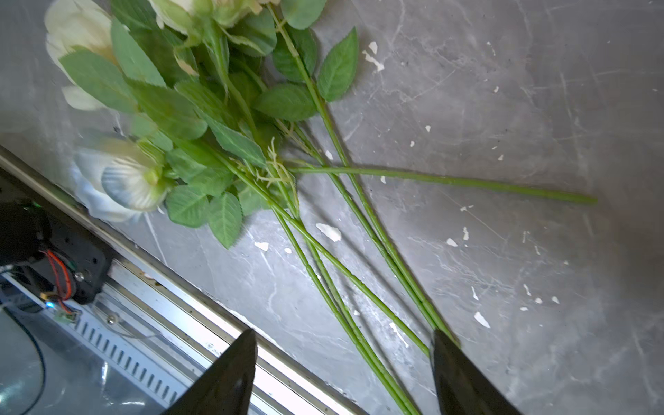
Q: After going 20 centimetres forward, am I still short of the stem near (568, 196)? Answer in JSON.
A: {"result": false}
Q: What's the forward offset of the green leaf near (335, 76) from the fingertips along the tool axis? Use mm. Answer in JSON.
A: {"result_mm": 157}
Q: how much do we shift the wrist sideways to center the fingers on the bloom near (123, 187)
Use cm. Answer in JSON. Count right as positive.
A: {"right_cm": -17.8}
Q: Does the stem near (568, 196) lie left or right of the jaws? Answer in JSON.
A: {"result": "right"}
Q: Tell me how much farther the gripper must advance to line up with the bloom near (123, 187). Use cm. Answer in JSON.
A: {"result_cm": 11.3}
